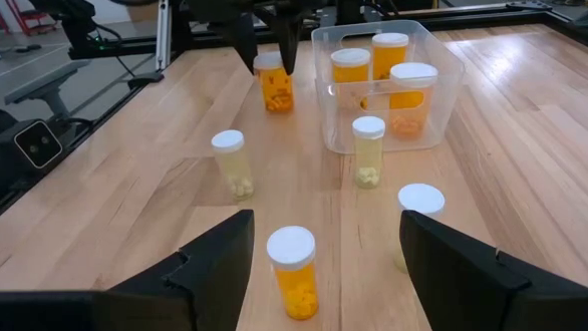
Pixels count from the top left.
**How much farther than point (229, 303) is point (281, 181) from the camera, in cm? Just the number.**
22.2

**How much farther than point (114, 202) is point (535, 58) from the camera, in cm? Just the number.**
18.8

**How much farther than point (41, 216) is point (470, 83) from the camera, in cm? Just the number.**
14.4

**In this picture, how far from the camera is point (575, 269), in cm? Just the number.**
20.4

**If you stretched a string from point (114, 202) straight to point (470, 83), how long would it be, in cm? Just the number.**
44.6

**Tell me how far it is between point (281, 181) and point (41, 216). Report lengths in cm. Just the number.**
21.3

